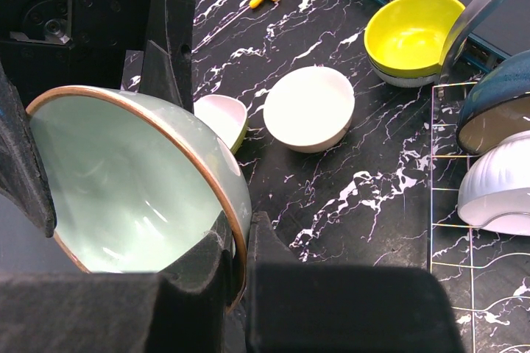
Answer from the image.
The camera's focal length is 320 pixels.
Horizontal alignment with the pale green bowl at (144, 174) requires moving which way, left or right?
Left
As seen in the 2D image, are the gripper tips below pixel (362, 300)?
No
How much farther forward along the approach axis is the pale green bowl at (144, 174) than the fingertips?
~0.029 metres
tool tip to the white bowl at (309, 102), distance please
~0.335 metres
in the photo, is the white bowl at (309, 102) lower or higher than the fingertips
Higher
